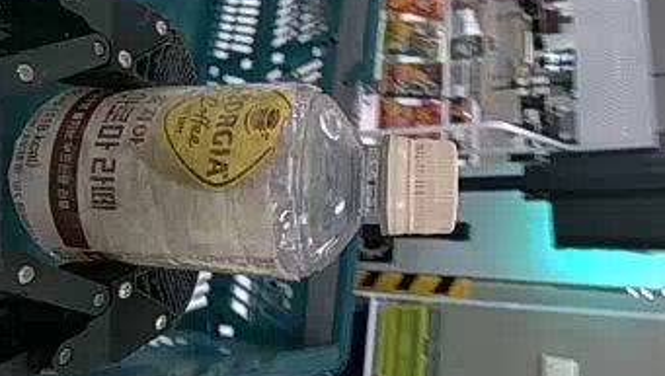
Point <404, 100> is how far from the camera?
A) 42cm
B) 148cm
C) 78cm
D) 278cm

B)

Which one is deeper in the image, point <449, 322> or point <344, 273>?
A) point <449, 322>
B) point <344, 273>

A)

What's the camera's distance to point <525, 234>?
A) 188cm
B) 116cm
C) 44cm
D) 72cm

A)

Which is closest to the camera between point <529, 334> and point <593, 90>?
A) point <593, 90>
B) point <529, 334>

A)

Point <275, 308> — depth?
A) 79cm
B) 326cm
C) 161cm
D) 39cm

D)

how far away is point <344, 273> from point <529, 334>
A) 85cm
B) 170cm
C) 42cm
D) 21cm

B)

